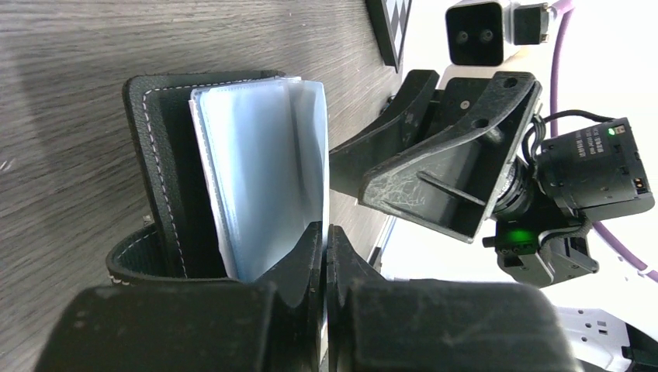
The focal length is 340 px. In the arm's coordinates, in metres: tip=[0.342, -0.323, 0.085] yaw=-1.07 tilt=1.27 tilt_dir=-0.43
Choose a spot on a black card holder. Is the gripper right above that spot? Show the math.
Black card holder: at (170, 252)
Where the gripper would land: (200, 210)
Offset right in the image ~ -0.054 m
Offset up in the image ~ 0.008 m (measured in the arm's xy plane; from this camera angle, the point appears below the landing spot)
Image right, in the arm's axes = (cos(yaw), sin(yaw)) = (cos(-1.07), sin(-1.07)) = (0.480, -0.877)
Image up, in the arm's axes = (-sin(yaw), cos(yaw)) = (0.877, 0.480)
Move = offset right * image right + offset up * image up = -0.054 * (0.480, -0.877) + 0.008 * (0.877, 0.480) = (-0.019, 0.051) m
New position = tip + move = (0.342, -0.323) + (-0.019, 0.051) = (0.323, -0.272) m
Distance to move = sqrt((-0.019)**2 + 0.051**2) = 0.054 m
Lined up (within 0.02 m)? 0.054 >= 0.02, so no
